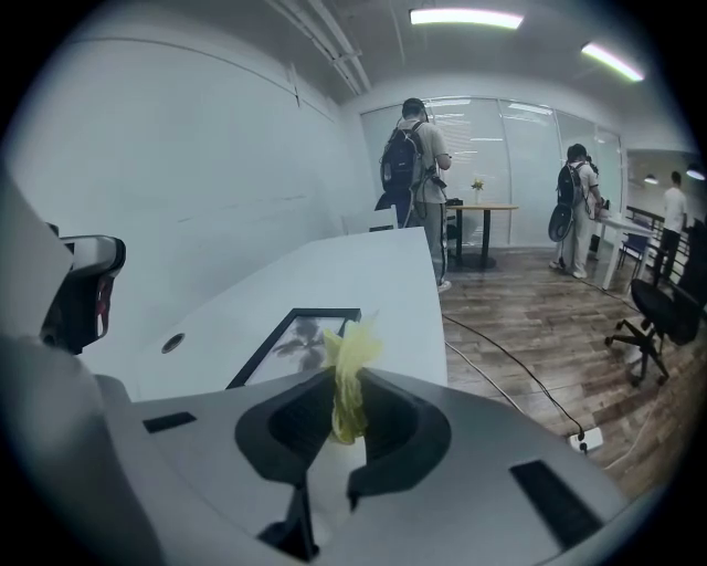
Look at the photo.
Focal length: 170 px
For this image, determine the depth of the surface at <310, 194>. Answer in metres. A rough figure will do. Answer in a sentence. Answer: It's roughly 1.3 m from the lens.
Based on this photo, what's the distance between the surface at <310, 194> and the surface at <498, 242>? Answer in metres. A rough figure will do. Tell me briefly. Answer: approx 2.7 m
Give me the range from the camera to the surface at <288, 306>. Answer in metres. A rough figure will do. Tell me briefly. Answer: Roughly 0.3 m from the viewpoint.
